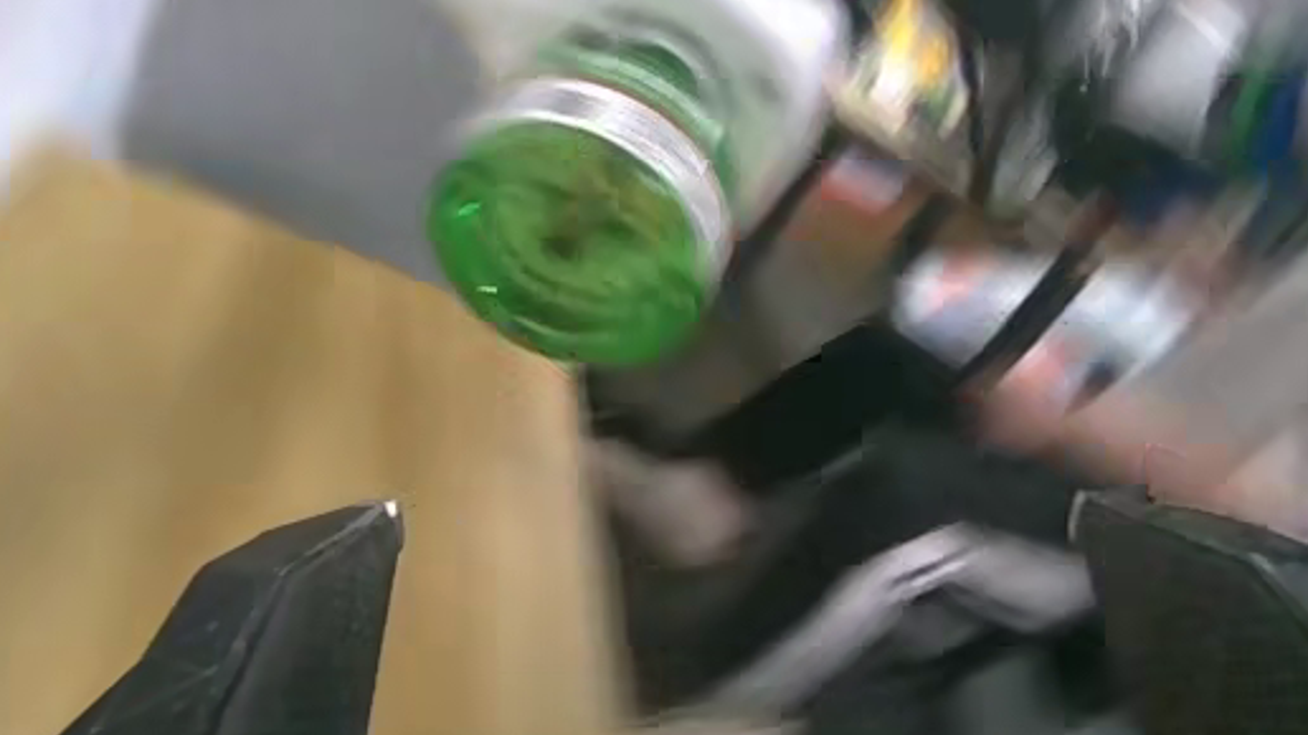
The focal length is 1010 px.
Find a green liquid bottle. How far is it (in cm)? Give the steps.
Pixel: (576, 214)
Edges: (511, 335), (685, 67)
Apparent size = sqrt((685 - 511)^2 + (335 - 67)^2) = 320 px
Actual size ≈ 5.1 cm
Depth = focal length * actual size / apparent size = 1010 * 5.1 / 320 = 16.1 cm
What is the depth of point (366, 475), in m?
0.421
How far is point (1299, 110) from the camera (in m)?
0.307
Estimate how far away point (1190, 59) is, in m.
0.317
